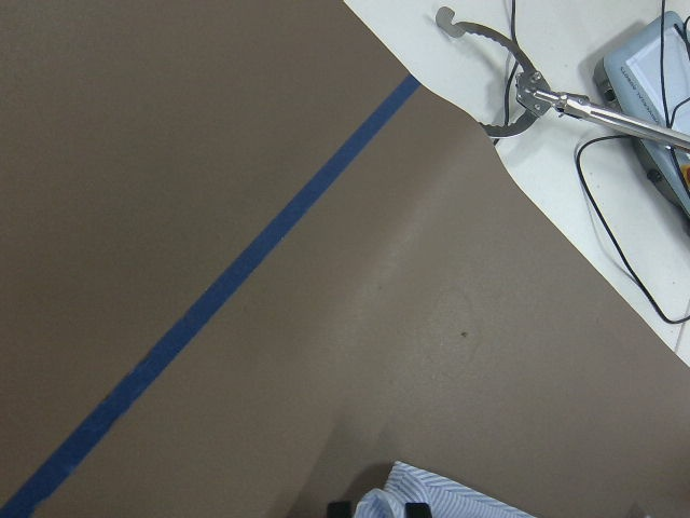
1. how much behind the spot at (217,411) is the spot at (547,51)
35.5 centimetres
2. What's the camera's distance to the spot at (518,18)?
56.7 centimetres
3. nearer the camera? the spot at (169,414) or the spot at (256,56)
the spot at (169,414)
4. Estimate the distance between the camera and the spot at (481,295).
30.5 centimetres
